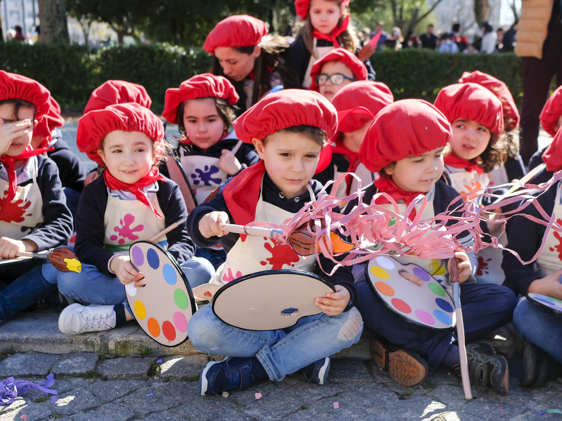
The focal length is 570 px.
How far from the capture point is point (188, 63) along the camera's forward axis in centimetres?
1215

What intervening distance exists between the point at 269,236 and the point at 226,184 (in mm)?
420

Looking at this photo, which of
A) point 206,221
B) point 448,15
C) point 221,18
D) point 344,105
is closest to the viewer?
point 206,221

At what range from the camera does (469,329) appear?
2436 mm

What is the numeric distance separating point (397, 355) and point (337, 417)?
0.39 m

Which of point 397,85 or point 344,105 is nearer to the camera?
point 344,105

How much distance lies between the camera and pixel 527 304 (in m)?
2.37

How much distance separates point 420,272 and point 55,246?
5.80 feet

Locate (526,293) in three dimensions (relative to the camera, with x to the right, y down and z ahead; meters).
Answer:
(1.05, 0.36, 2.43)

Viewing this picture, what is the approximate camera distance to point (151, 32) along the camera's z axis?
1906cm

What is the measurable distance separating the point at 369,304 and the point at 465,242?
0.50 meters

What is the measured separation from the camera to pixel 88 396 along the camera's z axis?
2.18 metres

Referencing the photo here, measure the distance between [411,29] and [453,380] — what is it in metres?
23.5

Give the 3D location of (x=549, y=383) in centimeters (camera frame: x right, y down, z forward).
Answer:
(109, 70, 230)

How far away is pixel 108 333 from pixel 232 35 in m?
2.13

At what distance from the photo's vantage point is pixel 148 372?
93.0 inches

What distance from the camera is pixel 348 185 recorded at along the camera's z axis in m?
3.11

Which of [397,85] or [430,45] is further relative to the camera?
[430,45]

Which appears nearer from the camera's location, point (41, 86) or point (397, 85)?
point (41, 86)

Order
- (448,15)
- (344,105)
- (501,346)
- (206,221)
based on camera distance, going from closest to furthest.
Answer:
1. (206,221)
2. (501,346)
3. (344,105)
4. (448,15)

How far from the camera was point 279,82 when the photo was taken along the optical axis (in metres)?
4.00

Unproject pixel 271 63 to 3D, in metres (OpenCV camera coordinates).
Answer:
(-0.07, -1.05, 4.07)

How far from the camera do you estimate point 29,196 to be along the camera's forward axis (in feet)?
9.59
